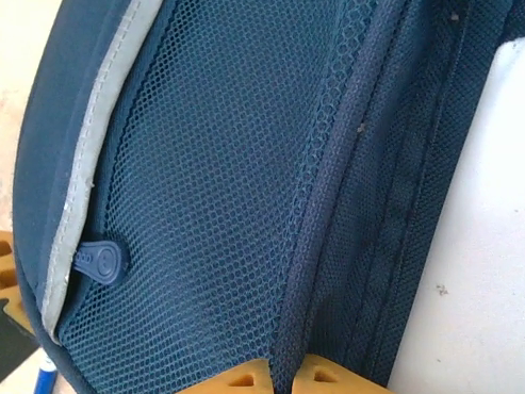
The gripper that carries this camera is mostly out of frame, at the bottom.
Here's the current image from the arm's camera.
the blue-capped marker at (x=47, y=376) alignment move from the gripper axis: Left: 204 mm, down: 201 mm.
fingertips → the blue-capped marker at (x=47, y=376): 343 mm.
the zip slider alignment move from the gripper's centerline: Left: 53 mm, up: 9 mm.
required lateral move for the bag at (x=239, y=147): Left.
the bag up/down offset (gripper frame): Up: 42 mm.
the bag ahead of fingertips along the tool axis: 39 mm.
